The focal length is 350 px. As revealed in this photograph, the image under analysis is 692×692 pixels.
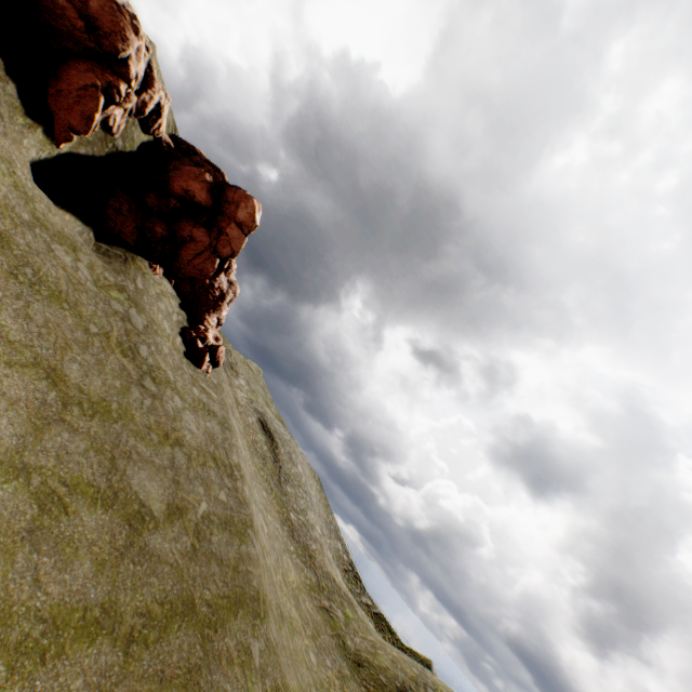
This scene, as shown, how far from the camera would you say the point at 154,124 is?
65.3 feet

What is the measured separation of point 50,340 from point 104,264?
259 inches

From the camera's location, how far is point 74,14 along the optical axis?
44.8 feet

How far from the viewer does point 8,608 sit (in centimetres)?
709

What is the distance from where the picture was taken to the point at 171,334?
65.0 ft

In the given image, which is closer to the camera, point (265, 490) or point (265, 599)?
point (265, 599)

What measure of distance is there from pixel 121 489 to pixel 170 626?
442cm

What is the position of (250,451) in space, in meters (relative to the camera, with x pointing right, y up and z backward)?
(-9.80, -10.80, -35.44)

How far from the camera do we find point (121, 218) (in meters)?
18.5

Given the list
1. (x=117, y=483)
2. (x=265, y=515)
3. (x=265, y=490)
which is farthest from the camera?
(x=265, y=490)

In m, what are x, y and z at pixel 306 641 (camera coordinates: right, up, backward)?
(-2.39, -17.92, -20.97)

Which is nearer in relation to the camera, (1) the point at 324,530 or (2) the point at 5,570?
(2) the point at 5,570

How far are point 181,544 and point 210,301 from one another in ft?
54.4

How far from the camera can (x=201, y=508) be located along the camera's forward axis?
14664 millimetres

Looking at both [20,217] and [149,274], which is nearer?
[20,217]

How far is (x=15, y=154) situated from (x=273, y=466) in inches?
1302

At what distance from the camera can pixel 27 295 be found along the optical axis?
10.9 metres

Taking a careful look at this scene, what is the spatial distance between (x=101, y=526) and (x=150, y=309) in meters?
11.5

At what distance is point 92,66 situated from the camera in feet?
47.9

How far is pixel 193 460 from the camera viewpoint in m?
15.8

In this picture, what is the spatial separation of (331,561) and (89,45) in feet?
140

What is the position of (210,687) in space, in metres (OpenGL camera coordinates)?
(-4.16, -10.46, -10.61)

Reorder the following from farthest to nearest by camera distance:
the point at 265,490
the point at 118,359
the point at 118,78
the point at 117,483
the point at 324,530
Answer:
the point at 324,530 > the point at 265,490 > the point at 118,78 > the point at 118,359 > the point at 117,483
